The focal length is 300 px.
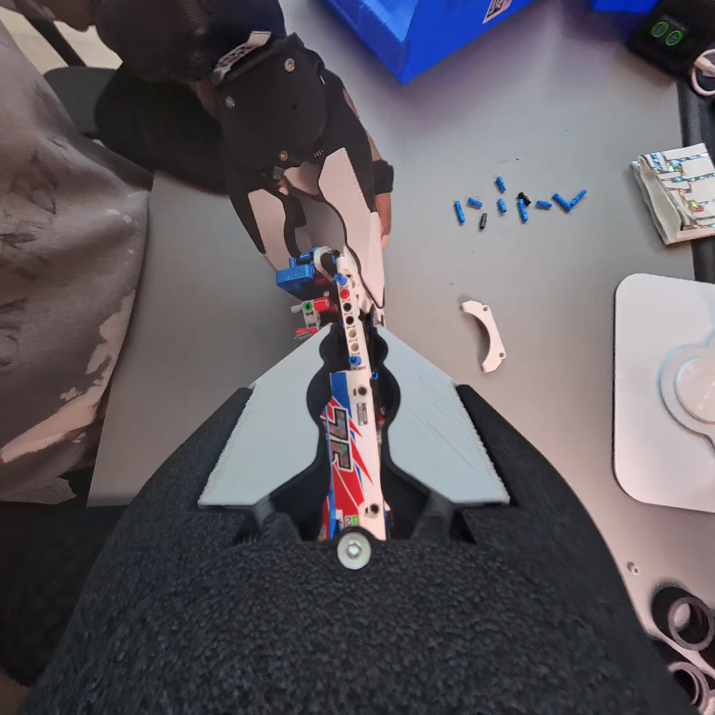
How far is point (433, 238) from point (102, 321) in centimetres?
32.1

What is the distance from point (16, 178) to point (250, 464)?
0.282 meters

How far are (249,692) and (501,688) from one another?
0.105 ft

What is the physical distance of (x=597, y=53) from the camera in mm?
357

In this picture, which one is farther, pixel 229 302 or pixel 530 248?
pixel 530 248

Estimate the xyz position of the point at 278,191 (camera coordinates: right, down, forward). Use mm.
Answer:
(-57, -119, 215)

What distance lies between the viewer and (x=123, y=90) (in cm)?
30.7

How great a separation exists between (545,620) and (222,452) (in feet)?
0.227

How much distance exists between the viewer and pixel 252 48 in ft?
0.525

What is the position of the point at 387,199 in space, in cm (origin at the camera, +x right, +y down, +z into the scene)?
(2.5, -12.8, 24.3)

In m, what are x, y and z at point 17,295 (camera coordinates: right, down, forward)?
(-0.229, -0.041, 0.202)

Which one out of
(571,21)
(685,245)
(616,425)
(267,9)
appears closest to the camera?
(267,9)

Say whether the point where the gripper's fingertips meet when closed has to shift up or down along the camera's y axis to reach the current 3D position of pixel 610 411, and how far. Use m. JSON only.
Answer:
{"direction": "down", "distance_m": 0.068}

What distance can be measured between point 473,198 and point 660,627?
0.433 m

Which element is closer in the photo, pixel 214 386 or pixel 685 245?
pixel 214 386

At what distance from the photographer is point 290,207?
21.5 cm

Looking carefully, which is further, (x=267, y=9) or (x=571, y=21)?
(x=571, y=21)

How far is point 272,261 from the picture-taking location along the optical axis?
0.223 metres

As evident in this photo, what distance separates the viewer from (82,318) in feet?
0.805

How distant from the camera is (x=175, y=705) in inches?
1.45

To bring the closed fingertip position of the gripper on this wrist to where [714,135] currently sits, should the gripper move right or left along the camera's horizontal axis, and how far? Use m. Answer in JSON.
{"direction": "right", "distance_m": 0.412}

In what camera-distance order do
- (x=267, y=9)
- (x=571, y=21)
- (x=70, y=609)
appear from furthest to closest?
(x=571, y=21) → (x=70, y=609) → (x=267, y=9)

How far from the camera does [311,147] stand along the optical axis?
0.185 m

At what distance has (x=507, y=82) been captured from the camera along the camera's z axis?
347mm

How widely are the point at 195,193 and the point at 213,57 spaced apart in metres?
0.215

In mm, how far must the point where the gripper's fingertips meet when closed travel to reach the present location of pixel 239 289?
195

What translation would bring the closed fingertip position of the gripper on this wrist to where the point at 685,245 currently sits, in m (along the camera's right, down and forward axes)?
(0.354, -0.107, 0.171)
